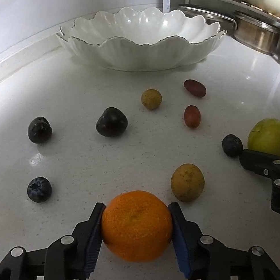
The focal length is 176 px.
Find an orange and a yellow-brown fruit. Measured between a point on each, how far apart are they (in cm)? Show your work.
Orange: pixel (137, 226), depth ≈ 8.7 cm
Yellow-brown fruit: pixel (187, 182), depth ≈ 11.7 cm
Offset across the image ≈ 4.0 cm
Depth offset = 11.7 - 8.7 = 3.0 cm
Distance = sqrt(offset across the image^2 + depth offset^2) = sqrt(4.0^2 + 3.0^2) = 5.0 cm
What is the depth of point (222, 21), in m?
0.346
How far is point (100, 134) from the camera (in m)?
0.158
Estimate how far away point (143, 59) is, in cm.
18.4
